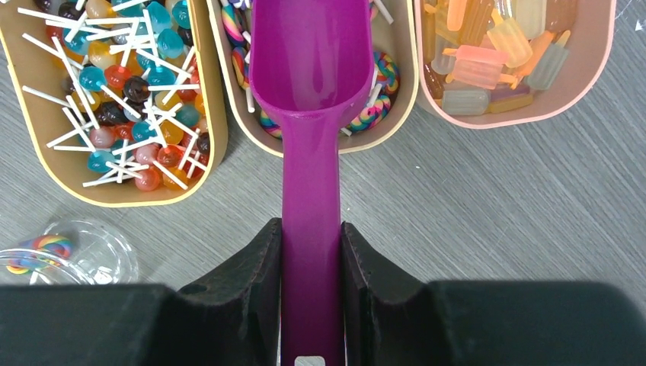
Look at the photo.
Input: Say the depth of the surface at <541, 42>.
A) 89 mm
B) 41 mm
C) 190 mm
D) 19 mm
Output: C
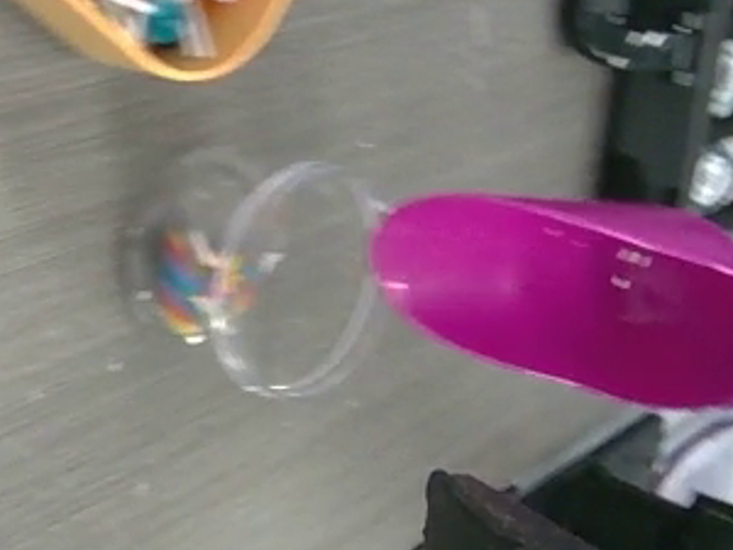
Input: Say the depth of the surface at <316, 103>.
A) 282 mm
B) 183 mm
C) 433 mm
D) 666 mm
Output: C
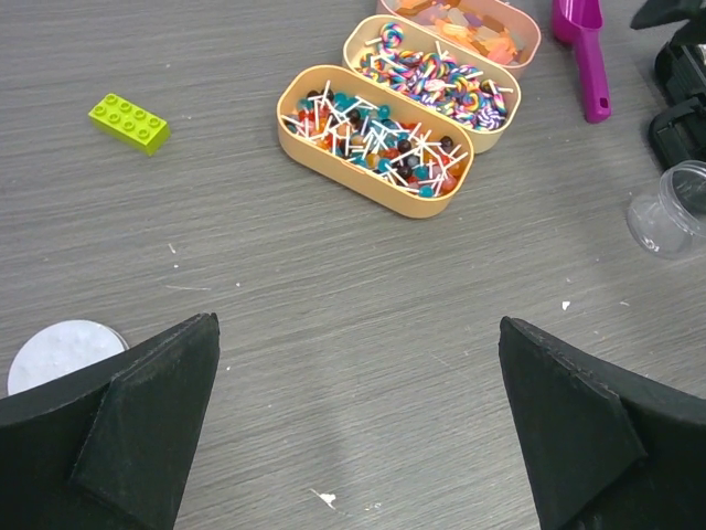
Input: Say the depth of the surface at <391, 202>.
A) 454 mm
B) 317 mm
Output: A
